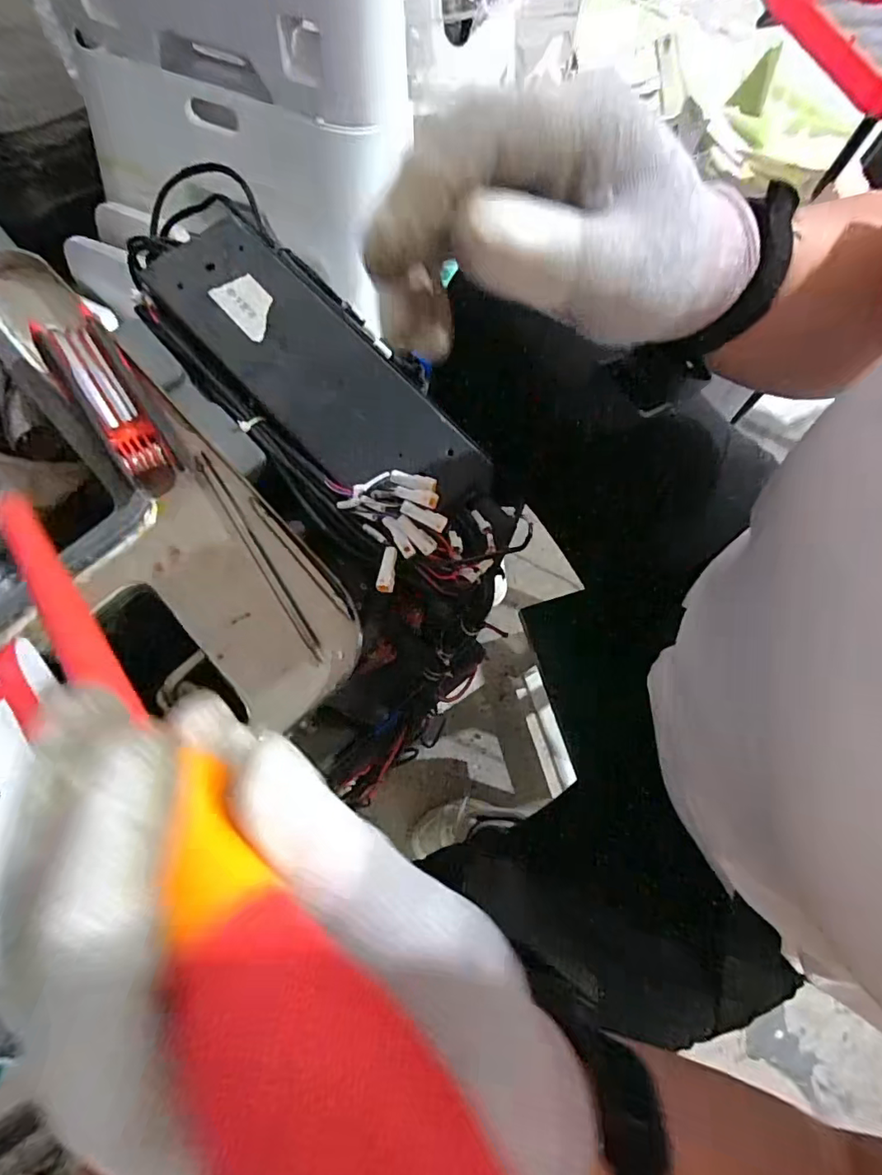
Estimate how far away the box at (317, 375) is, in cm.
36.7
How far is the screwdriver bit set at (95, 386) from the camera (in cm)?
31.6
